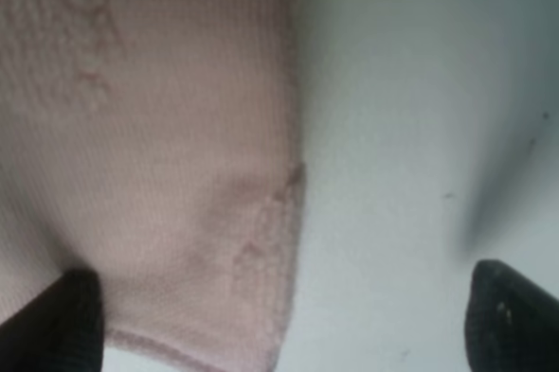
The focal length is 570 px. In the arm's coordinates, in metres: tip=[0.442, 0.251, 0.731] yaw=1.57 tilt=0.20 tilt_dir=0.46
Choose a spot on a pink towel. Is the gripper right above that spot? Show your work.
Pink towel: at (126, 125)
Where the gripper would land: (276, 287)
Error right in the image ≈ -0.027 m
Error up in the image ≈ 0.041 m
Image right, in the arm's axes = (cos(yaw), sin(yaw)) = (cos(1.57), sin(1.57)) = (0.001, 1.000)
Image up, in the arm's axes = (-sin(yaw), cos(yaw)) = (-1.000, 0.001)
Move = error right × image right + error up × image up = -0.027 × (0.001, 1.000) + 0.041 × (-1.000, 0.001) = (-0.041, -0.027) m
New position = tip + move = (0.442, 0.251) + (-0.041, -0.027) = (0.401, 0.224) m
Length of the move = √((-0.041)² + (-0.027)²) = 0.049 m
Lined up (within 0.02 m)? 0.049 ≥ 0.02, so no
